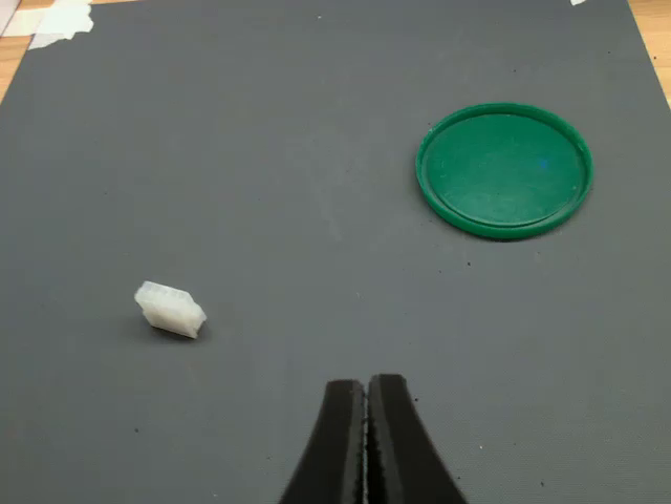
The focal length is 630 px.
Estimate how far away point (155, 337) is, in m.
0.302
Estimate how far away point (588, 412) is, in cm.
25.5
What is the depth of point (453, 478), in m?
0.247
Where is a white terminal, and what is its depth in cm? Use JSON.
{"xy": [170, 309], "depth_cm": 28.4}
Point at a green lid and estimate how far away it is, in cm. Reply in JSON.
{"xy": [504, 168], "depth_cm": 32.9}
